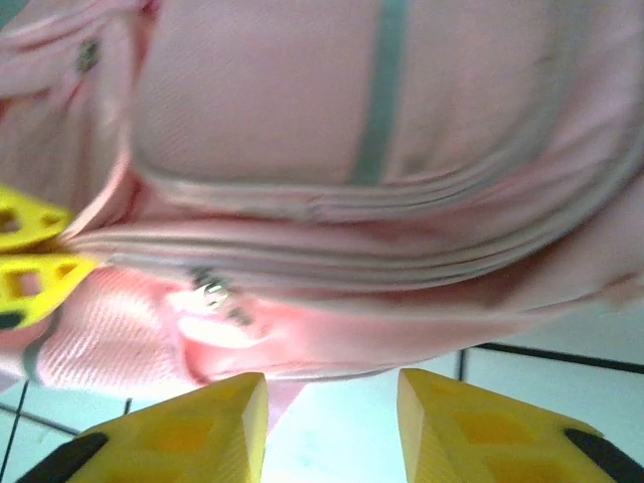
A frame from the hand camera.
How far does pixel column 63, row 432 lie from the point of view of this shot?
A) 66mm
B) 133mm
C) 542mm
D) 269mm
D) 269mm

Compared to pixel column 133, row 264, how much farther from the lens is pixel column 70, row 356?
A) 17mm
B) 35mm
B) 35mm

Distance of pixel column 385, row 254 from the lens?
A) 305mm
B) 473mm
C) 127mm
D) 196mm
C) 127mm

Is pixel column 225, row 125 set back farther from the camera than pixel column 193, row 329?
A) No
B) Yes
A) No

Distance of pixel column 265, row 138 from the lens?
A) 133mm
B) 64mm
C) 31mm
A) 133mm

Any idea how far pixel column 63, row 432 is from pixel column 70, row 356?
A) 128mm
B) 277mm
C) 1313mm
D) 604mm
A) 128mm

